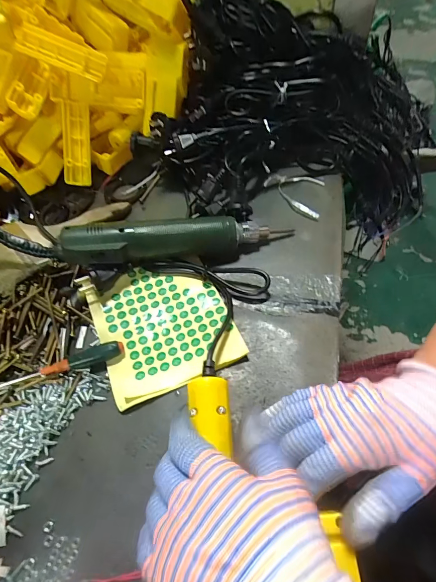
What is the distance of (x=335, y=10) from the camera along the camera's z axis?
1.573 ft

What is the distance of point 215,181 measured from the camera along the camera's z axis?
421mm

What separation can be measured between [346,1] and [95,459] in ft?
2.121

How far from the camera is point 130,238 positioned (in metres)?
0.353

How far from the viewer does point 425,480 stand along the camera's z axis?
18.6 cm

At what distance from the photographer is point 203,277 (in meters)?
0.361

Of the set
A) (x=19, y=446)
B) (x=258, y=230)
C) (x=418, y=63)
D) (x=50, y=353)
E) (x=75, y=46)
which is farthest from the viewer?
(x=418, y=63)

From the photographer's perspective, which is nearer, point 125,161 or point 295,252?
point 295,252

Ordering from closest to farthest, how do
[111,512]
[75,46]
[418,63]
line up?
1. [111,512]
2. [75,46]
3. [418,63]

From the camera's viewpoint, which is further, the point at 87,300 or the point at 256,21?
the point at 256,21

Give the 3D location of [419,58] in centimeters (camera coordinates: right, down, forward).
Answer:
(129.8, -147.8, 222.4)

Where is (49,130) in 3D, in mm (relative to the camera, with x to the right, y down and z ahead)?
(-221, -208, 456)

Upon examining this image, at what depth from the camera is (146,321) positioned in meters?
0.340

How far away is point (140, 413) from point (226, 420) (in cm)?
9.2

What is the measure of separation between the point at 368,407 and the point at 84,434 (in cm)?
23.6

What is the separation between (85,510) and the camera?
24.5 centimetres

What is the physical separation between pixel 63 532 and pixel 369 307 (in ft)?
3.904

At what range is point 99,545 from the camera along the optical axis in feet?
0.760

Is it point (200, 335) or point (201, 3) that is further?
point (201, 3)

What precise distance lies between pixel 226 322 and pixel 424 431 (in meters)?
0.187

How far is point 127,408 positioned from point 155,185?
31.8 centimetres

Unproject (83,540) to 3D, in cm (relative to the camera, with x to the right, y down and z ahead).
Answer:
(-10.3, 19.0, 23.4)

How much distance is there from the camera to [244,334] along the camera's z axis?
1.068 feet
